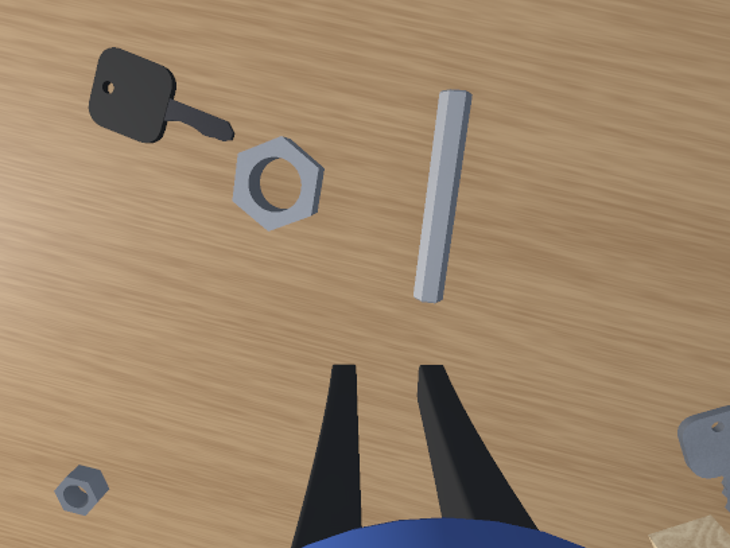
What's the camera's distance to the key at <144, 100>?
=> About 15.5 centimeters.
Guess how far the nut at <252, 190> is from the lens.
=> About 15.3 centimeters.
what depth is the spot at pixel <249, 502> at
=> About 18.9 centimeters.
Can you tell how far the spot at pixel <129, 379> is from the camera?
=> About 18.1 centimeters.
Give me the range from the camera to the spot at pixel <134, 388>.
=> About 18.1 centimeters.
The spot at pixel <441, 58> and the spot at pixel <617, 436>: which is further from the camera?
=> The spot at pixel <617, 436>.
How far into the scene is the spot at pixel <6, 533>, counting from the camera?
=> About 20.0 centimeters.
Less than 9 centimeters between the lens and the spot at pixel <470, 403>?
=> No.
